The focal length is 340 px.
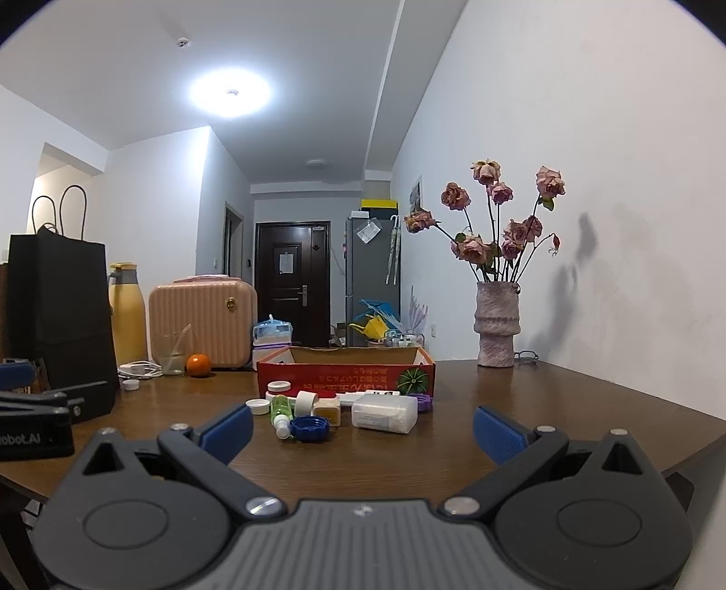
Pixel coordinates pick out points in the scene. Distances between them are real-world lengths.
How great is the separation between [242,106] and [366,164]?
1.76 m

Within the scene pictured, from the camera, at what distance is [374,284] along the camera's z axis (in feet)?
11.43

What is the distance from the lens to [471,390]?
0.67 m

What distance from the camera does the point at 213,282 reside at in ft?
2.71

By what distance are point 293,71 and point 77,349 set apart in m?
2.56

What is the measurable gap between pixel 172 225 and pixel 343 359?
284.1cm

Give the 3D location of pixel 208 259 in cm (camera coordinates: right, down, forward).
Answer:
(-162.2, -70.5, 317.0)

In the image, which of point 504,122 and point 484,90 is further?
point 484,90

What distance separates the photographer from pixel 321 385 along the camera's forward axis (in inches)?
23.87

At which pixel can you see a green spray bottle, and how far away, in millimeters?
(280, 411), 475 millimeters

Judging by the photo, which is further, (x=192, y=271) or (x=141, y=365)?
(x=192, y=271)

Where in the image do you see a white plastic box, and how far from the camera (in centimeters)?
[384,413], 46.0 centimeters

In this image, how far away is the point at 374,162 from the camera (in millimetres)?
3719

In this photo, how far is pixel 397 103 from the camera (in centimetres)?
236.4

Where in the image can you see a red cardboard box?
(346, 373)

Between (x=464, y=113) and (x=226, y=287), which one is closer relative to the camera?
(x=226, y=287)

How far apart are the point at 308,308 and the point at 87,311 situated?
465.0 cm

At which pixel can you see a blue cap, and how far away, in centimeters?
[309, 428], 43.3 centimeters

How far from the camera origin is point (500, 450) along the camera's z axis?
0.11 meters

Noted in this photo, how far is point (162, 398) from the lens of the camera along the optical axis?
57.4 cm

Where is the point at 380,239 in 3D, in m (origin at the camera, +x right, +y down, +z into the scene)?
(0.158, -0.922, 3.448)
